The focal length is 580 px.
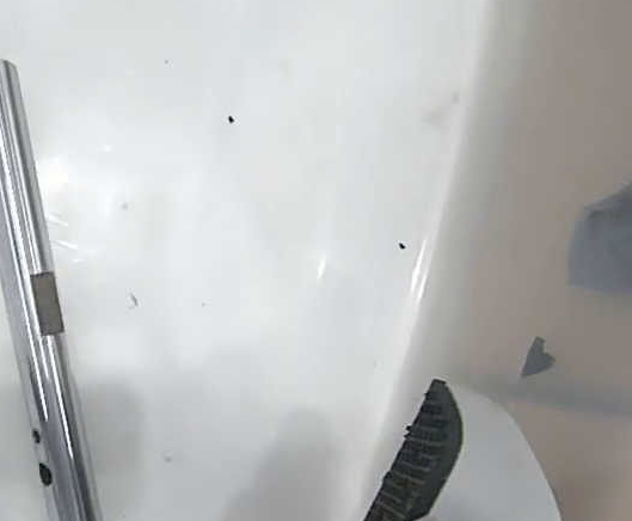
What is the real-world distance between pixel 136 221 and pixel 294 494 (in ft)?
0.282

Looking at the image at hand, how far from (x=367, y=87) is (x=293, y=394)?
0.278 ft

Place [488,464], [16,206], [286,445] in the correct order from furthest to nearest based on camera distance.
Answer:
1. [286,445]
2. [16,206]
3. [488,464]

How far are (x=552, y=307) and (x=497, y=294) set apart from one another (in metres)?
0.017

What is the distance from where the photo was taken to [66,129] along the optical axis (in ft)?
0.475

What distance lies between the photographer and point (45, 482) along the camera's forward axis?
0.435ft

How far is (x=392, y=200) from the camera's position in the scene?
0.175 m

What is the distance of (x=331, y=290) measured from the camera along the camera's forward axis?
16.6 cm

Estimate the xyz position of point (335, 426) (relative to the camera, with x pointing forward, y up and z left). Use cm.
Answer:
(16.4, -4.6, -0.5)

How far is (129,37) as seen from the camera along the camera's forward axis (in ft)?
0.502

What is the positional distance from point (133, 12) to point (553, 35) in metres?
0.103

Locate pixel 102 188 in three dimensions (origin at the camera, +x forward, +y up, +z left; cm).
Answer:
(14.6, 1.9, 5.5)

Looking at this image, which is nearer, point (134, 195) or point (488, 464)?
point (488, 464)

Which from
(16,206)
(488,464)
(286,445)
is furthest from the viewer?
(286,445)

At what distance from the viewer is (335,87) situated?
0.563 ft

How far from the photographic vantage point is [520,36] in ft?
0.589

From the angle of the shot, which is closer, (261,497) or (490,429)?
(490,429)

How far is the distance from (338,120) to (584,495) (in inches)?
4.18

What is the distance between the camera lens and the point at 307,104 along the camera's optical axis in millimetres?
168

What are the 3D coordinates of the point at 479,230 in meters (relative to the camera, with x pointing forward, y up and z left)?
(0.171, 0.007, -0.040)

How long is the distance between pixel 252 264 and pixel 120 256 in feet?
0.116

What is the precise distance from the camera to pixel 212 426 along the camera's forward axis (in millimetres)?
151

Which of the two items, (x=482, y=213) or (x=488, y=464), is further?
(x=482, y=213)
